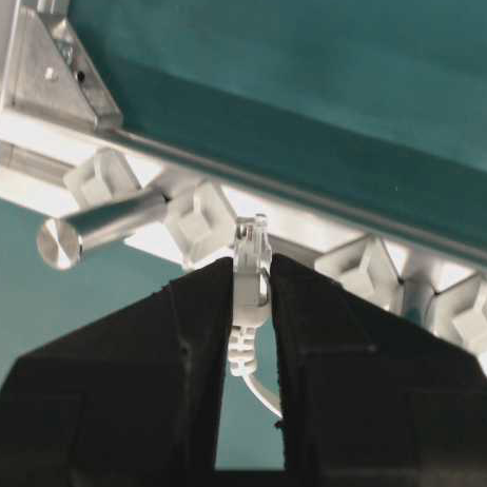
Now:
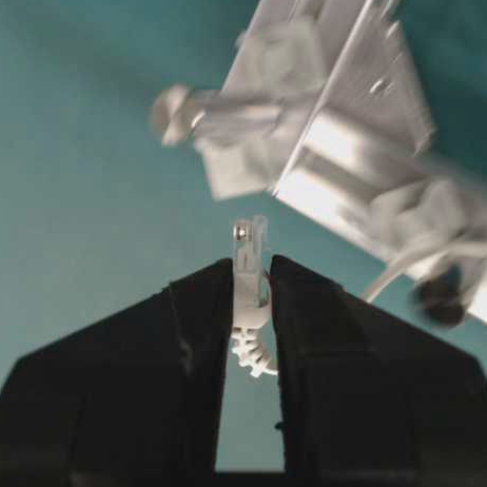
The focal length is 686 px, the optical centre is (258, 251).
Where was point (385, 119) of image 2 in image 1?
[63, 104]
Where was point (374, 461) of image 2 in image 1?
on the gripper
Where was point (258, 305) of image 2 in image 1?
moved
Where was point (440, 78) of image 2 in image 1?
[121, 62]
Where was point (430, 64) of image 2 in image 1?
[110, 52]
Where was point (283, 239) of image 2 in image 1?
[33, 237]
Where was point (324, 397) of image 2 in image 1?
on the gripper
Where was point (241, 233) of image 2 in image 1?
moved
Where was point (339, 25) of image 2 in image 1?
[0, 30]
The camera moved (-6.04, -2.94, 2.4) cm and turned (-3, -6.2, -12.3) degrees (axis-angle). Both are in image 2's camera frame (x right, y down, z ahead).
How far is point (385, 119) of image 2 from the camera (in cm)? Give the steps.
Match in image 1: (63, 104)
Lens distortion: small
Without the rotation = (63, 104) rotated by (3, 6.2, 12.3) degrees = (177, 40)
Shift in x = 177 - 385 = -208 px
Pixels from centre = 177 - 258 = -81 px
Depth = (focal length * move right - pixels from centre * move ahead) / shift = (686 * (-6.04) - (-81) * 2.4) / (-208) = (-4143.44 - (-194.4)) / (-208) = -3949.04 / (-208) = 19.0 cm
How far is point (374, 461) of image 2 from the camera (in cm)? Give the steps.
Match in image 1: it moves with the camera, so can't triangulate
Depth by eye ≈ 7.0 cm
